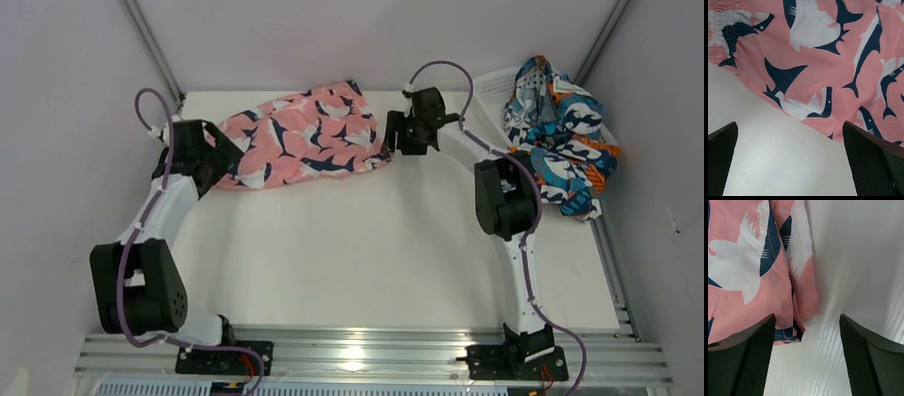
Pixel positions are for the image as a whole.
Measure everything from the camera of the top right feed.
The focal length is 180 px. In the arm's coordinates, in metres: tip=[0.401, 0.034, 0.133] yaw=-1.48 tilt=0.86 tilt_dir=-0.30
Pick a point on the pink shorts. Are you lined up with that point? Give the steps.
Pink shorts: at (848, 63)
Spot straight below the gripper: (756, 107)
Error right in the image ≈ 0.123 m
Error up in the image ≈ 0.063 m
Image right, in the arm's axes = (cos(yaw), sin(yaw)) = (cos(-1.48), sin(-1.48)) = (0.091, -0.996)
Image up, in the arm's axes = (-sin(yaw), cos(yaw)) = (0.996, 0.091)
Move = error right * image right + error up * image up = 0.123 * (0.091, -0.996) + 0.063 * (0.996, 0.091) = (0.074, -0.117) m
Target = tip + move = (0.401, 0.034) + (0.074, -0.117) = (0.475, -0.083) m
Length of the move = sqrt(0.074^2 + (-0.117)^2) = 0.138 m
Lined up (within 0.02 m)? 0.138 >= 0.02, so no
